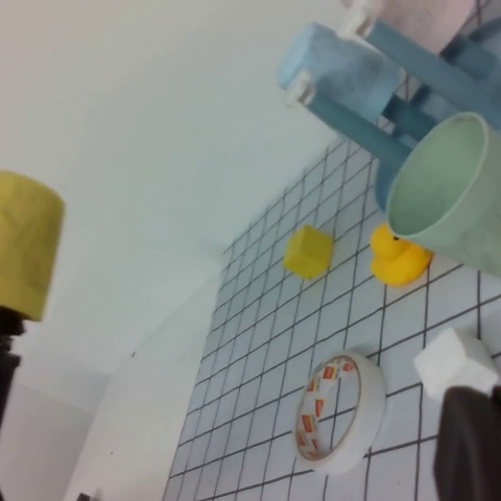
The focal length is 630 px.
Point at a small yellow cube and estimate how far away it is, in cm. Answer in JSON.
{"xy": [309, 251], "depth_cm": 56.8}
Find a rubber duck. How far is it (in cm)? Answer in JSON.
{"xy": [399, 261], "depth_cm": 43.8}
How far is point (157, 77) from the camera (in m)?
0.730
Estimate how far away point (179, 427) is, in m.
0.852
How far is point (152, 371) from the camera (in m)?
1.094
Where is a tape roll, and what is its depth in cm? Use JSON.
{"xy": [346, 365], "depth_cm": 46.1}
